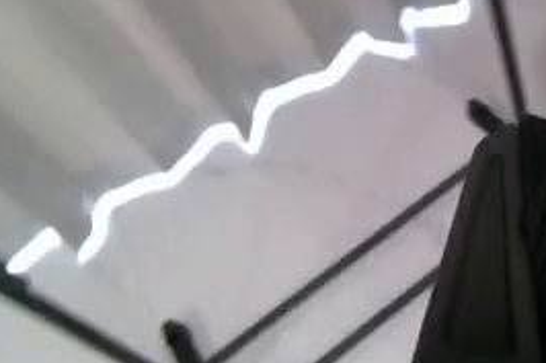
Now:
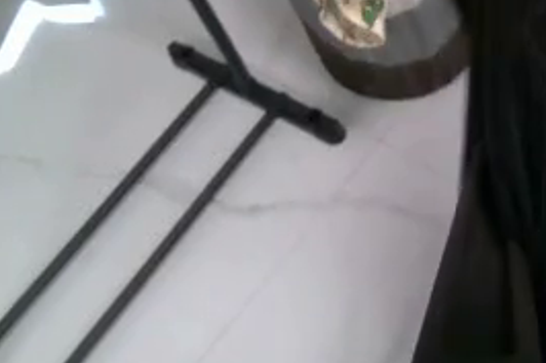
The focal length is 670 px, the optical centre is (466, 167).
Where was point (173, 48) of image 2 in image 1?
[472, 104]
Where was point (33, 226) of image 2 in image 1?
[321, 231]
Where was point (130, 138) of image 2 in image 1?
[415, 175]
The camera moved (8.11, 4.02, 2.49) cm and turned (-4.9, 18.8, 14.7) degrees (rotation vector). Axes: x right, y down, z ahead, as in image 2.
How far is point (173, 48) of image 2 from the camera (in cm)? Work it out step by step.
In image 1: (472, 104)
Lens distortion: small
Corrected for the turn = (472, 104) rotated by (4.9, -18.8, -14.7) degrees = (220, 71)
Parallax in x = 220 - 173 = 47 px
Pixels from centre = 220 - 466 = -246 px
Depth = (focal length × move right - pixels from centre × move ahead) / parallax = (670 × 8.11 - (-246) × 2.49) / 47 = (5433.7 - (-612.54)) / 47 = 6046.24 / 47 = 128.6 cm
